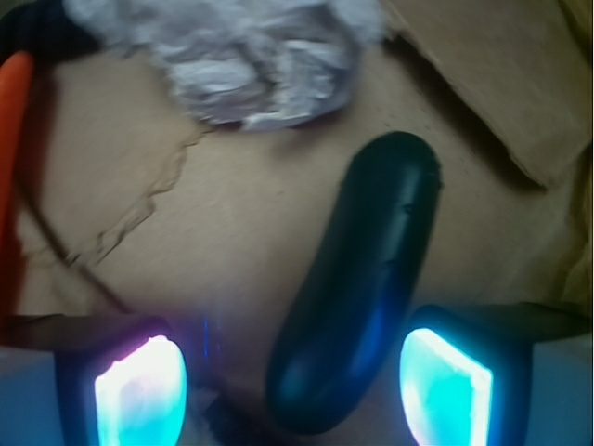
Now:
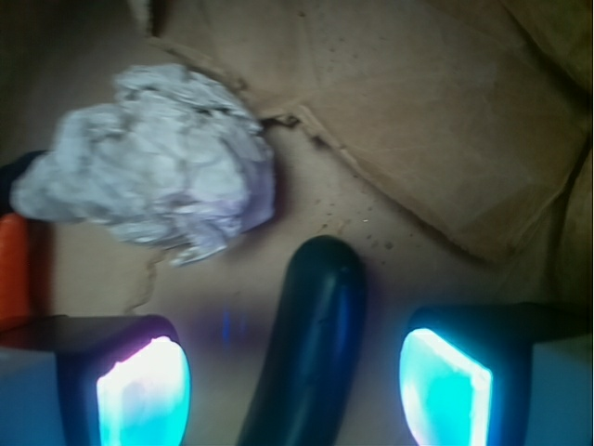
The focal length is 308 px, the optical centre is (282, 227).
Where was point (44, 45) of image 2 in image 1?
out of view
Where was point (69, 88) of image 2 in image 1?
out of view
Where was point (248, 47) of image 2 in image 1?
out of view
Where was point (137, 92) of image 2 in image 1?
out of view
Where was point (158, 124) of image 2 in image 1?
out of view
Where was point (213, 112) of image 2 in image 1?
out of view
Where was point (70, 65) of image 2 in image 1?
out of view
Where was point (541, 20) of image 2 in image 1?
out of view
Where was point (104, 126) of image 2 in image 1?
out of view
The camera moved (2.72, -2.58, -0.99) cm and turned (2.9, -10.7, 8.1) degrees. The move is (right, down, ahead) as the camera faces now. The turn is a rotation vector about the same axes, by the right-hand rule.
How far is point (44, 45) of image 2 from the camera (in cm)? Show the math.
In image 1: out of view, so can't triangulate
Estimated depth ≈ 9.3 cm
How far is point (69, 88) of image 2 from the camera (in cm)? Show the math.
In image 1: out of view, so can't triangulate
Estimated depth ≈ 9.7 cm
